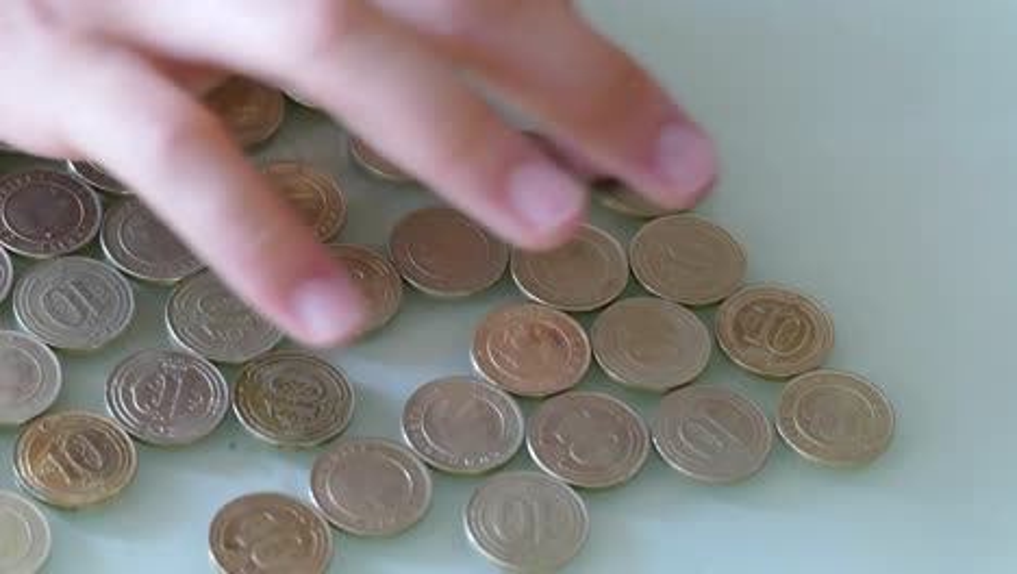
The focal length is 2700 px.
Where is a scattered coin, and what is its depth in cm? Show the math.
Pixel: (168, 396)
Endpoints: (107, 390), (229, 403)
Span in the image = sqrt((229 - 107)**2 + (403 - 390)**2) = 123 px
Real span ~ 1.9 cm
Depth = focal length * real span / span in the image = 2700 * 1.9 / 123 = 41.7 cm
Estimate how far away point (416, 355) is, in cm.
42.9
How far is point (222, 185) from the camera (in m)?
0.388
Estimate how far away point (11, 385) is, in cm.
41.0
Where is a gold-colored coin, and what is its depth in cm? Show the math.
Pixel: (74, 459)
Endpoints: (16, 457), (135, 462)
Span in the image = sqrt((135 - 16)**2 + (462 - 457)**2) = 119 px
Real span ~ 1.8 cm
Depth = focal length * real span / span in the image = 2700 * 1.8 / 119 = 40.8 cm
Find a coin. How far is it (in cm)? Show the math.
Pixel: (463, 425)
Endpoints: (403, 414), (522, 435)
Span in the image = sqrt((522 - 403)**2 + (435 - 414)**2) = 121 px
Real span ~ 1.9 cm
Depth = focal length * real span / span in the image = 2700 * 1.9 / 121 = 42.4 cm
